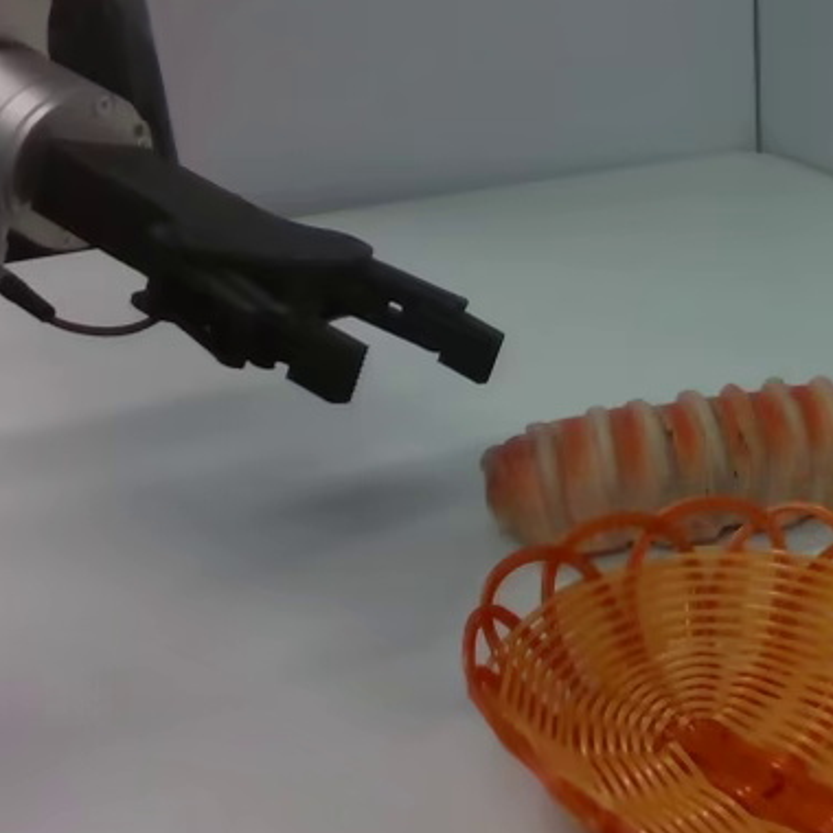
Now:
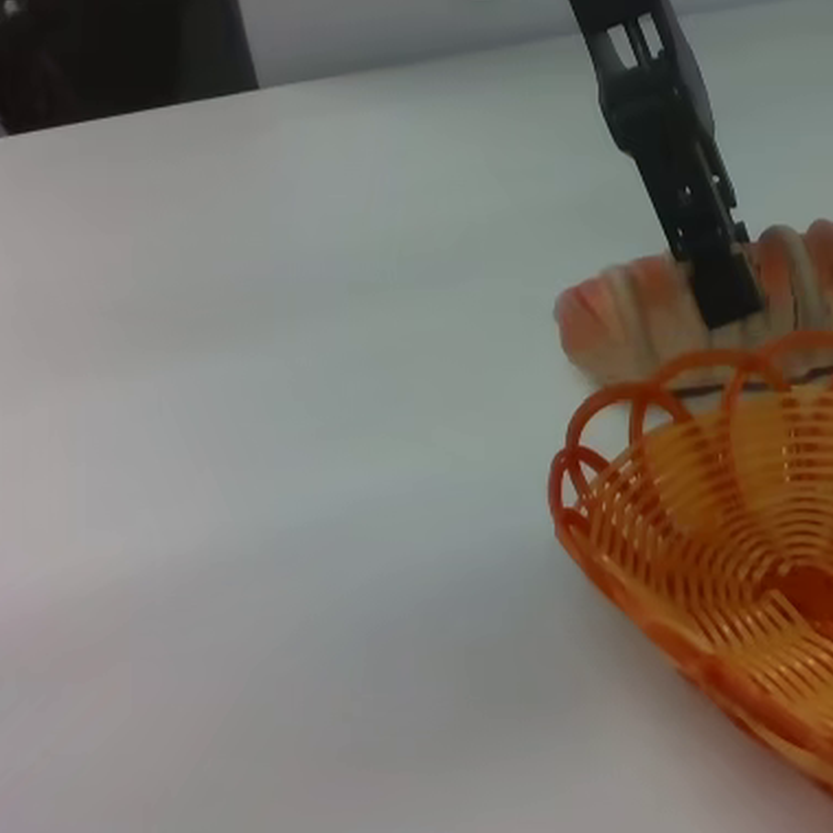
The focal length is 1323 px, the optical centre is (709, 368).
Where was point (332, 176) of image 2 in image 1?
hidden
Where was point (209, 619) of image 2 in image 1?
[134, 774]
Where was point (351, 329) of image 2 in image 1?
[278, 481]
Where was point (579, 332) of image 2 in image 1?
[502, 489]
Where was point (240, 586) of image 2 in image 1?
[164, 741]
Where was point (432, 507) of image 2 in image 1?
[354, 661]
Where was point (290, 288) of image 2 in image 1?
[218, 438]
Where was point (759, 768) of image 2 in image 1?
out of view
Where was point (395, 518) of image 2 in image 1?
[318, 672]
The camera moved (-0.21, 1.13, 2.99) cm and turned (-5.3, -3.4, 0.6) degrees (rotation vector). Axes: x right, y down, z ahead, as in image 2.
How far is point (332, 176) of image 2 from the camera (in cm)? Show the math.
Same point in image 1: hidden, so can't triangulate
Depth by eye ≈ 66.4 cm
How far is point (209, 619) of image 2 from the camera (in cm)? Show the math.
Same point in image 1: (134, 774)
Lens distortion: small
Corrected for the turn = (134, 774) rotated by (5.3, 3.4, -0.6) degrees = (241, 641)
Shift in x = 241 − 209 = 32 px
Pixels from centre = 241 − 709 = -468 px
Depth = (focal length × move right − pixels from centre × move ahead) / shift = (1323 × (-0.21) − (-468) × 2.99) / 32 = (-277.83 − (-1399.32)) / 32 = 1121.49 / 32 = 35.0 cm
